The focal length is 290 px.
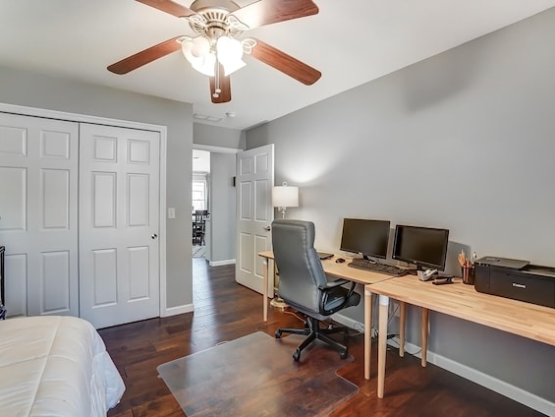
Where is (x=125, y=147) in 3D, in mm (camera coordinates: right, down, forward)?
(-1581, -635, 2938)

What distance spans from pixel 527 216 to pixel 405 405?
1419 millimetres

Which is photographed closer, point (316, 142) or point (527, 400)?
point (527, 400)

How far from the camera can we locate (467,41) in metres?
2.13

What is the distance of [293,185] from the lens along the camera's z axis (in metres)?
3.71

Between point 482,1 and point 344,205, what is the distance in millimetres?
1865

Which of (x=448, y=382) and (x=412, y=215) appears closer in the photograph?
(x=448, y=382)

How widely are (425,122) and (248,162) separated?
8.02 feet

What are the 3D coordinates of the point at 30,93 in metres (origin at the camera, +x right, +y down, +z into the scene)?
(-2.17, -1.01, 2.46)

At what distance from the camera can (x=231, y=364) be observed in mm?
2235

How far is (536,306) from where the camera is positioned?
1.63 metres

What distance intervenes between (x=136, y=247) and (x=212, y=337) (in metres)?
1.25

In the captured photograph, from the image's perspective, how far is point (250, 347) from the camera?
8.20ft

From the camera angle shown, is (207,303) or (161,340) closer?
(161,340)

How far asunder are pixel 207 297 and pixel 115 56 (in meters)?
2.88

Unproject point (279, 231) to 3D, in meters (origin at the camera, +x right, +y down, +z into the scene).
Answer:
(0.01, 0.19, 2.40)

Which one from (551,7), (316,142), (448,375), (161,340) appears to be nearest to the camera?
(551,7)

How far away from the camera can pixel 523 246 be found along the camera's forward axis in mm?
1926

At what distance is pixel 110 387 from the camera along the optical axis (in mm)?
1497

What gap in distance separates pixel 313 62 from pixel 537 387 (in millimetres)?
2665

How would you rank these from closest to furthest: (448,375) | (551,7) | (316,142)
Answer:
(551,7)
(448,375)
(316,142)

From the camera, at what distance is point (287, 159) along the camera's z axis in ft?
12.4

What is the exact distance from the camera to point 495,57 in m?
2.03
